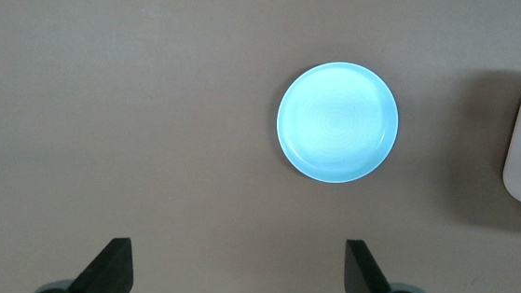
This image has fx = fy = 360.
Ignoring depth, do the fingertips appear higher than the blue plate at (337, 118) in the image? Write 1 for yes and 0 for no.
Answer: 0
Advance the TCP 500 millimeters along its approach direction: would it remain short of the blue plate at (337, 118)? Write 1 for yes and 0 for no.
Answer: 0
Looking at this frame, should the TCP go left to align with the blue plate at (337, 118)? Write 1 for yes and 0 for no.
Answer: 0
